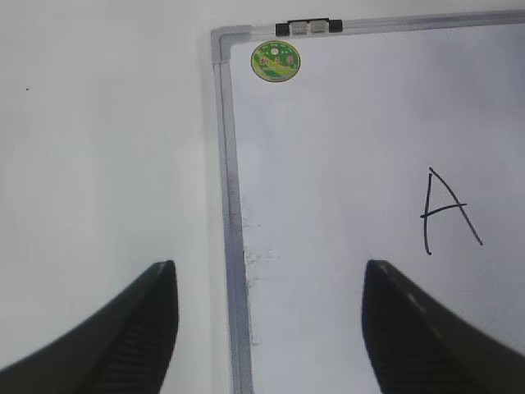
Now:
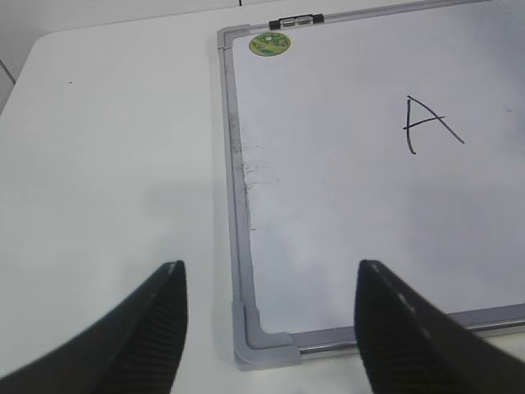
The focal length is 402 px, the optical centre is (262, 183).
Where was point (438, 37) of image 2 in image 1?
[472, 77]
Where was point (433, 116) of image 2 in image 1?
[454, 203]
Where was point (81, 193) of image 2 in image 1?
[59, 274]
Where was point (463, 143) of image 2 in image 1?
[481, 244]
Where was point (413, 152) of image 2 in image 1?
[429, 251]
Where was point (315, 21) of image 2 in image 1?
[331, 30]
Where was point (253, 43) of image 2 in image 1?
[255, 58]
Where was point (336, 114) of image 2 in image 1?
[349, 186]
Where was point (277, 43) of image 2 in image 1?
[285, 60]
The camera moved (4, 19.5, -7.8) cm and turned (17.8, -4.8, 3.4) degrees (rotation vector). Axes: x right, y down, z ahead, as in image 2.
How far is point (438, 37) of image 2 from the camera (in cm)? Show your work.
Same point in image 1: (472, 77)
Lens distortion: small
Without the rotation = (472, 77) rotated by (-17.8, 4.8, -3.4) degrees = (505, 189)
Shift in y = 189 - 37 = 152 px
Pixels from centre = 189 - 183 = 6 px
Depth = (focal length · move down - pixels from centre · move ahead) / shift = (402 · 19.5 - 6 · (-7.8)) / 152 = (7839 - (-46.8)) / 152 = 7885.8 / 152 = 51.9 cm
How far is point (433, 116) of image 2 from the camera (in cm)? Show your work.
Same point in image 1: (454, 203)
Lens distortion: small
Without the rotation = (454, 203) rotated by (-17.8, 4.8, -3.4) degrees = (517, 324)
Shift in y = 324 - 116 = 208 px
Pixels from centre = 324 - 183 = 141 px
Depth = (focal length · move down - pixels from centre · move ahead) / shift = (402 · 19.5 - 141 · (-7.8)) / 208 = (7839 - (-1099.8)) / 208 = 8938.8 / 208 = 43.0 cm
